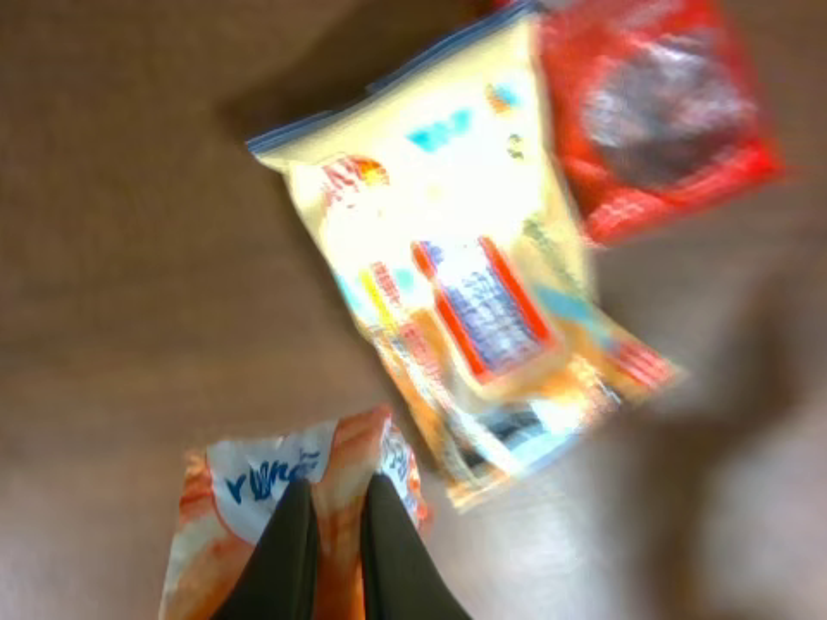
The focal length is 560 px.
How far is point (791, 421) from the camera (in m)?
0.344
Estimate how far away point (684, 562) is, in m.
0.354
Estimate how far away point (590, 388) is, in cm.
25.7
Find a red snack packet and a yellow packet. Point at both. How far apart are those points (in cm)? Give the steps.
Red snack packet: pixel (664, 147), depth ≈ 26.9 cm
Yellow packet: pixel (426, 188), depth ≈ 25.4 cm
Offset in the image plane ≈ 12.0 cm
Depth offset = 26.9 − 25.4 = 1.5 cm
Straight-line distance = √(offset in the image plane² + depth offset²) = √(12.0² + 1.5²) = 12.1 cm
